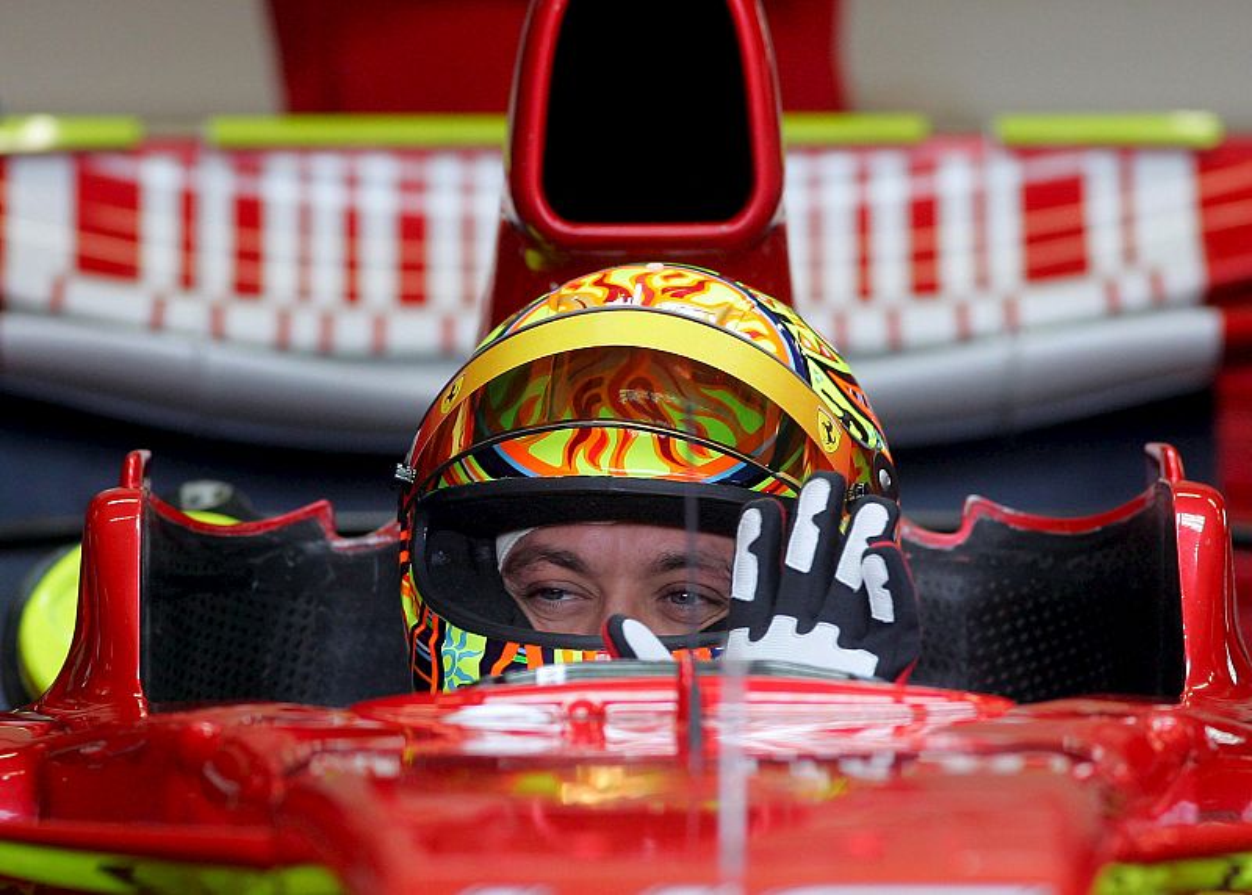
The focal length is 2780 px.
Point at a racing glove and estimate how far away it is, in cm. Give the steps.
Pixel: (811, 589)
Edges: (604, 626), (908, 573)
Size in the image = √((908 - 604)² + (626 - 573)²) = 309 px
Physical size ≈ 15.0 cm
Distance = focal length × physical size / size in the image = 2780 × 15.0 / 309 = 135.0 cm
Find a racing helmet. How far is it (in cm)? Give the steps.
Pixel: (612, 446)
Edges: (406, 564), (814, 334)
Size in the image = √((814 - 406)² + (564 - 334)²) = 468 px
Physical size ≈ 24.8 cm
Distance = focal length × physical size / size in the image = 2780 × 24.8 / 468 = 147.3 cm
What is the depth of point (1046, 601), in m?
1.60
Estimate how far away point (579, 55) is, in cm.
168.5
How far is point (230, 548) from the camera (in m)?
1.60
